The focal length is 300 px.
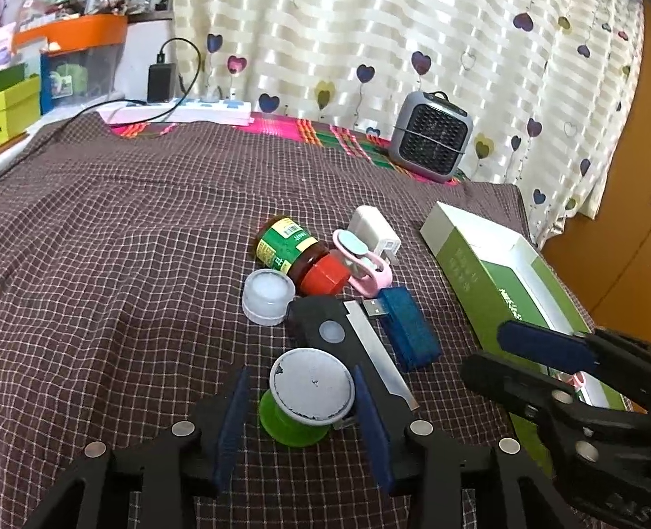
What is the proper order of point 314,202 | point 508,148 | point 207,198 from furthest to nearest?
1. point 508,148
2. point 314,202
3. point 207,198

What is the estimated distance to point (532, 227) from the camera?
0.861 meters

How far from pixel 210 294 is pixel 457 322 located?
17.0 cm

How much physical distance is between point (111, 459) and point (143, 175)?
243mm

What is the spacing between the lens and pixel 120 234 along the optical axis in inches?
6.74

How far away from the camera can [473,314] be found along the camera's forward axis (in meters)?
0.202

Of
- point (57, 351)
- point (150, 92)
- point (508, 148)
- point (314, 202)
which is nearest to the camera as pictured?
point (57, 351)

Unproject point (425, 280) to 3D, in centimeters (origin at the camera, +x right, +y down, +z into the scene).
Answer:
(8.0, 1.2, 23.2)

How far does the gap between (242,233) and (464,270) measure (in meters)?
0.168

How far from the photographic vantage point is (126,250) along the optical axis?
16.5 cm

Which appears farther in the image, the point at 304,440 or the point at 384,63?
the point at 384,63

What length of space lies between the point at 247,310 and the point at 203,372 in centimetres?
4.2

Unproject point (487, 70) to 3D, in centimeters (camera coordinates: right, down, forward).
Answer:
(44.1, -52.2, 60.0)

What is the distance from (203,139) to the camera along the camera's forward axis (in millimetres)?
302

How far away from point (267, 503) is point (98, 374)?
94 mm

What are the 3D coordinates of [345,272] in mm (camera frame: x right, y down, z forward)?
(11, 4, 170)

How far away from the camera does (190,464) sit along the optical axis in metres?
0.058

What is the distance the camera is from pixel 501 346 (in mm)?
142

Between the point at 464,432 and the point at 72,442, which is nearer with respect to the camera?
the point at 72,442

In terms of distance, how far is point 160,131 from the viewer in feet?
1.121

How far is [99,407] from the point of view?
0.092 m

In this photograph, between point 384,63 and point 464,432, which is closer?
point 464,432

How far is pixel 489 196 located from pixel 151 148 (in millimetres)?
482
